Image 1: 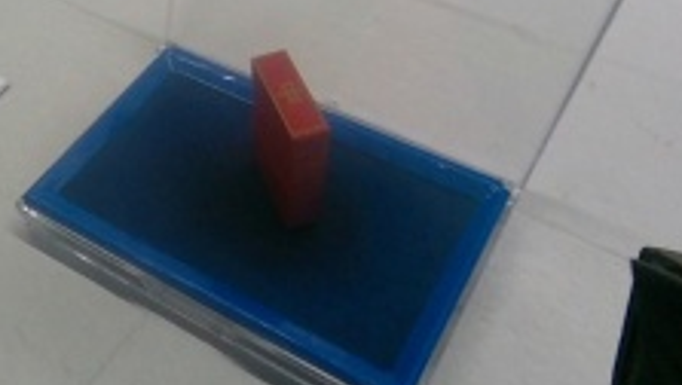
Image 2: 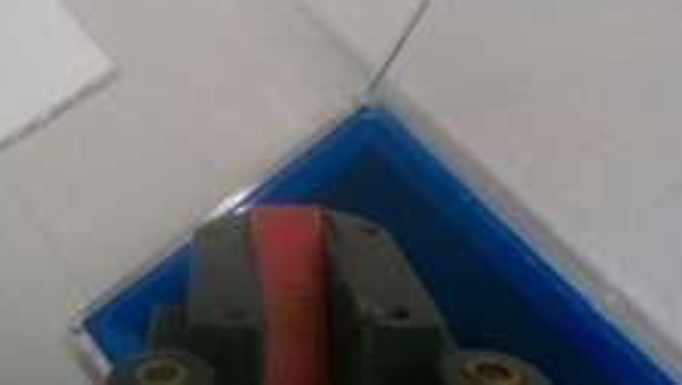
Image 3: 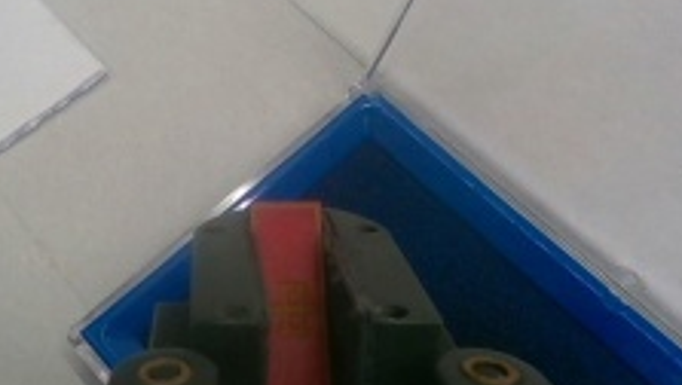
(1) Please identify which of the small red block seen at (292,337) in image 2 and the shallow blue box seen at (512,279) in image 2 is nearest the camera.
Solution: small red block
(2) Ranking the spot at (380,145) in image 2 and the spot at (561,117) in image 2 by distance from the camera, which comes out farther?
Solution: spot at (561,117) in image 2
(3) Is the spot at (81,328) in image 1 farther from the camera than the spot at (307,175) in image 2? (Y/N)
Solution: Y
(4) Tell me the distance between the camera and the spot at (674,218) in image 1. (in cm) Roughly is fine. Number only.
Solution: 24
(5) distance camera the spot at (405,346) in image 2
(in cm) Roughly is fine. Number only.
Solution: 8
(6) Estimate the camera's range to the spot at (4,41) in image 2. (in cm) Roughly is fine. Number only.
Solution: 17
